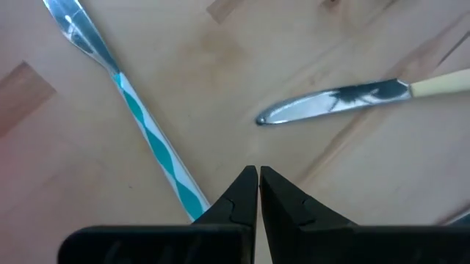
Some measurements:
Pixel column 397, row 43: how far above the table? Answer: 0.0 in.
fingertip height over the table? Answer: 1.7 in.
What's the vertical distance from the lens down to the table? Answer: 5.9 in.
